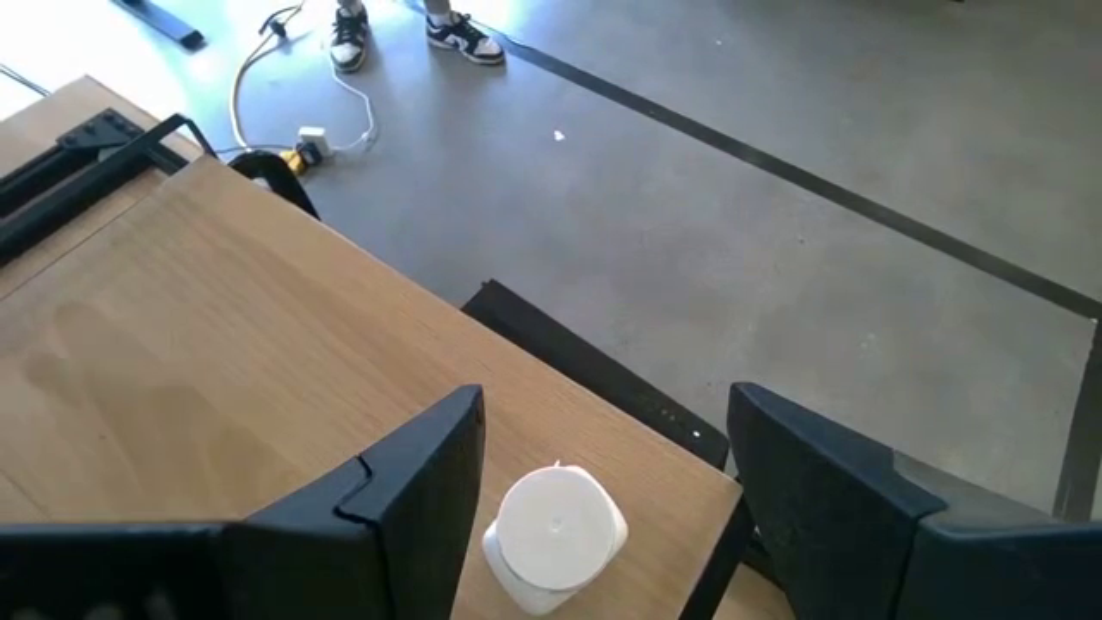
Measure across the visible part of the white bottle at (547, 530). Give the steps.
Actual size ≈ 3.9 cm
Opposite edges: (511, 487), (589, 581)
Size in pixels = √((589 - 511)² + (581 - 487)²) = 122 px
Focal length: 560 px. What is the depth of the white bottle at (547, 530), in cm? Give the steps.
Depth = focal length × actual size / size in pixels = 560 × 3.9 / 122 = 17.9 cm
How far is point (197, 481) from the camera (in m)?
0.267
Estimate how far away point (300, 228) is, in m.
0.344
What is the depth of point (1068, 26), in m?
2.102
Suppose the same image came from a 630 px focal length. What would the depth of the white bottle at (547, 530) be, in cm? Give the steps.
Depth = focal length × actual size / size in pixels = 630 × 3.9 / 122 = 20.1 cm
